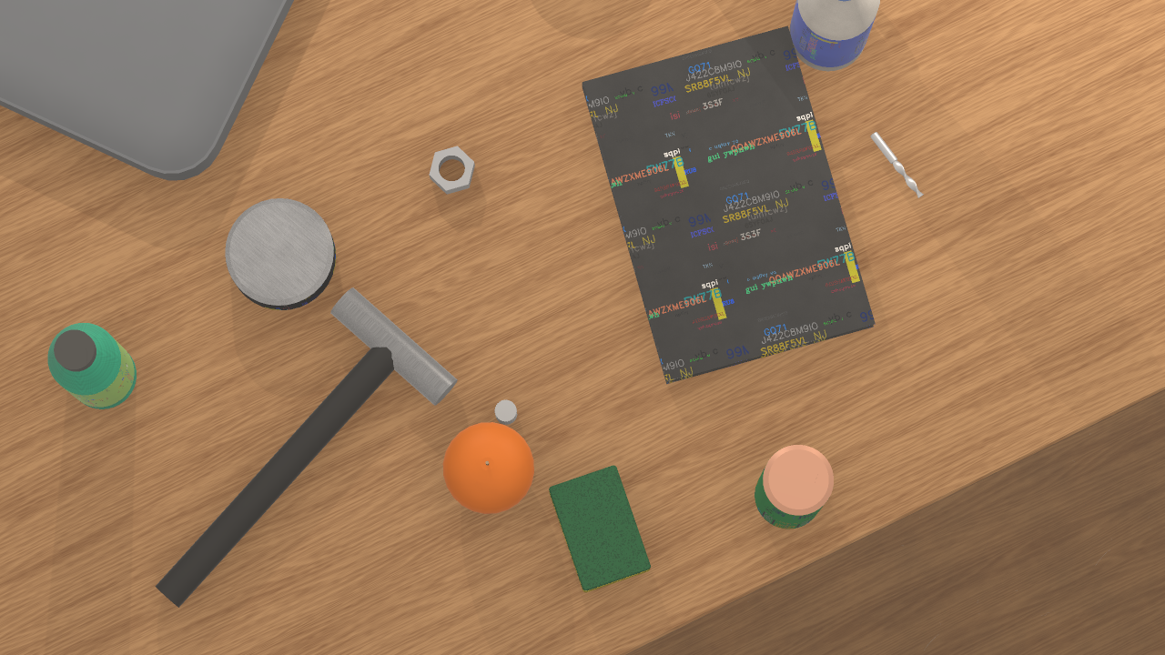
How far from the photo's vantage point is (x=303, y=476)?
8.878 ft

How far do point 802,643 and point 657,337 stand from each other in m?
0.781

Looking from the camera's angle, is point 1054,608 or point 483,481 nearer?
point 483,481

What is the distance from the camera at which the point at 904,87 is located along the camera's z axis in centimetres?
274.9

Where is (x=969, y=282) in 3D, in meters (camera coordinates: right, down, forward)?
(0.306, -0.036, 2.727)

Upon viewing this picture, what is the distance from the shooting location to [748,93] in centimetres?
273.1

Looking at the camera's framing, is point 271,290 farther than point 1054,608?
No

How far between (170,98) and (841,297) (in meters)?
0.555

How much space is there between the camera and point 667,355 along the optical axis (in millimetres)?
2702

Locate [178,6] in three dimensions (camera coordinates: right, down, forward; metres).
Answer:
(-0.322, -0.256, 2.755)

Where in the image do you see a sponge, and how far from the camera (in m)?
(600, 529), 2.674 m

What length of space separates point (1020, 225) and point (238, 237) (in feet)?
2.026

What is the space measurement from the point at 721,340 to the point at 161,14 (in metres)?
0.518

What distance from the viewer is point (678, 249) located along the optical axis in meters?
2.714

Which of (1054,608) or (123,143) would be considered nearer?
(123,143)

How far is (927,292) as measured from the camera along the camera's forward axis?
8.944 ft

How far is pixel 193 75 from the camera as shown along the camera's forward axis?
274.8 cm

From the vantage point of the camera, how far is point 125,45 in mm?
2751

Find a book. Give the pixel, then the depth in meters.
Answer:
(727, 205), 2.719 meters
